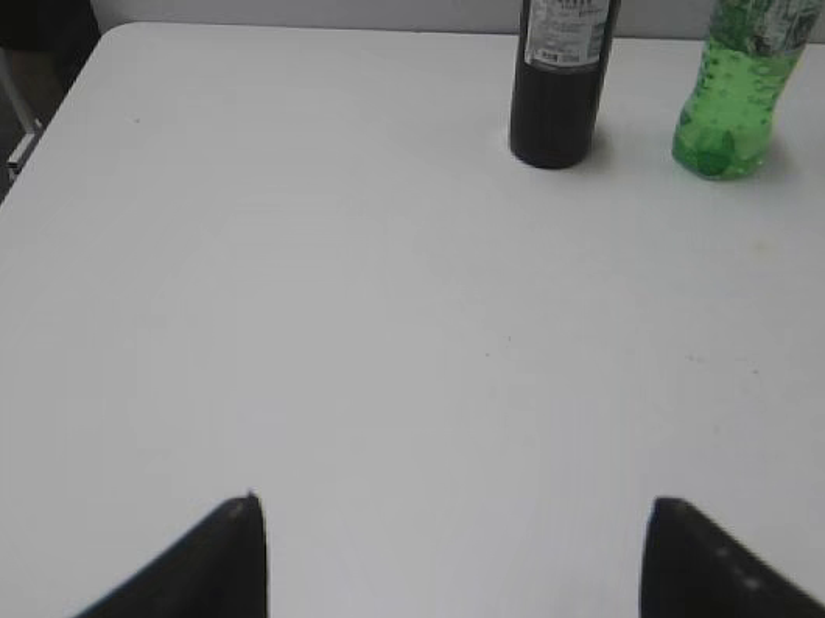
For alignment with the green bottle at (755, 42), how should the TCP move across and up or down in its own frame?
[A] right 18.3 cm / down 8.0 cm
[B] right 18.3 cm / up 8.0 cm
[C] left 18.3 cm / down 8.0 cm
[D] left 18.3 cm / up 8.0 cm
B

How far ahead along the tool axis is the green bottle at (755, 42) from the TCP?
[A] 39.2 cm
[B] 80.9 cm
A

